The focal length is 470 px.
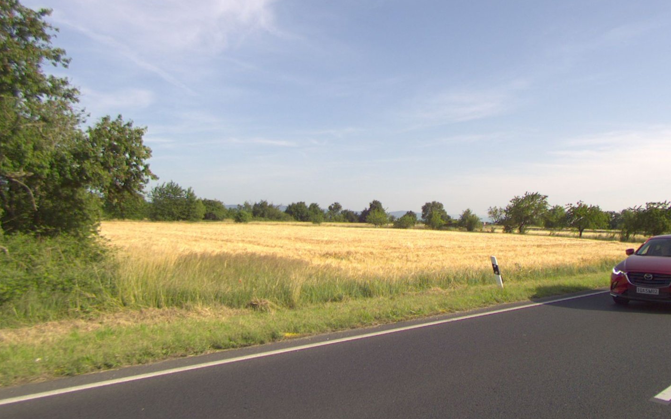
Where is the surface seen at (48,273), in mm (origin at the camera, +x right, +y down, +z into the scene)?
(-5451, 1173, 8936)

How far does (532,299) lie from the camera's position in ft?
33.8

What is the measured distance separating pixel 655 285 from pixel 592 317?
204 cm

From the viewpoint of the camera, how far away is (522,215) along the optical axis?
74720 mm

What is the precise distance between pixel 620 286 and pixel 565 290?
6.96ft

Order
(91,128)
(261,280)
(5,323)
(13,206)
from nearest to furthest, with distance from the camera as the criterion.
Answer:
(5,323)
(261,280)
(91,128)
(13,206)

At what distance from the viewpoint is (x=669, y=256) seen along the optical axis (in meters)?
9.57

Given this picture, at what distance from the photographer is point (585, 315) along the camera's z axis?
834 cm

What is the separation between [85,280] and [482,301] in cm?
810

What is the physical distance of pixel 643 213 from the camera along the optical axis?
193 feet

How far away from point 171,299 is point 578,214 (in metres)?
66.1

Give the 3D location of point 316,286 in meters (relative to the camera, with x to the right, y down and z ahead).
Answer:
(-0.45, 1.84, 11.47)

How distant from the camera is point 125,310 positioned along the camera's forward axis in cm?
904

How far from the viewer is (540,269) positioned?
1818 centimetres

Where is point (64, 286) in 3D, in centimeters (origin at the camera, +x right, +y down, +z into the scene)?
(-520, 143, 901)

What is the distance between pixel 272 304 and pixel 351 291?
2256 millimetres

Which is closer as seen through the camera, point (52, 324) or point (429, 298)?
point (52, 324)

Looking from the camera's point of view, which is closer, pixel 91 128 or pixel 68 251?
pixel 68 251

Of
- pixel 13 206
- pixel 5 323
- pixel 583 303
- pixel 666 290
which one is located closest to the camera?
pixel 5 323

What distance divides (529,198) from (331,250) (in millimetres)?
59890

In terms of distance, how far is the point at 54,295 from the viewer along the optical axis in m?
8.75

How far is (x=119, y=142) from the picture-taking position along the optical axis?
17211mm
